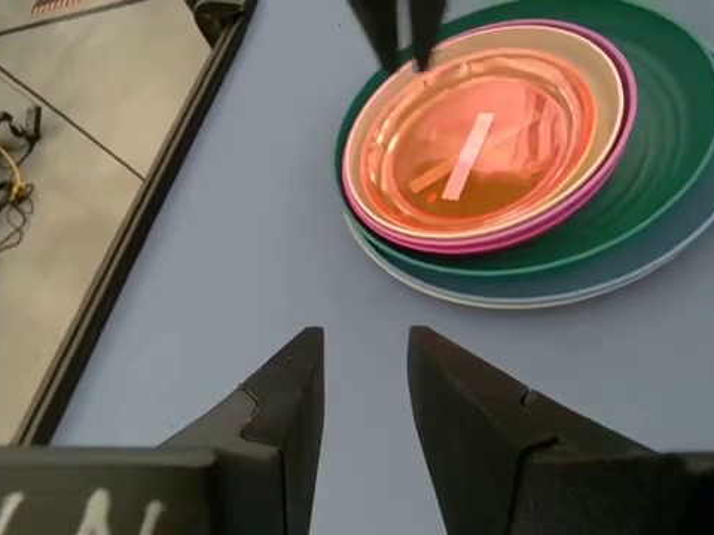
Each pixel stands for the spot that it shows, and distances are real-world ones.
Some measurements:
Straight-line distance, the point at [573, 30] to the point at [449, 321]: 216mm.
Straight-line distance, the point at [640, 226] to the point at [469, 419]: 252mm.
Straight-line distance, the point at [259, 103] to the point at [97, 341]: 293mm.
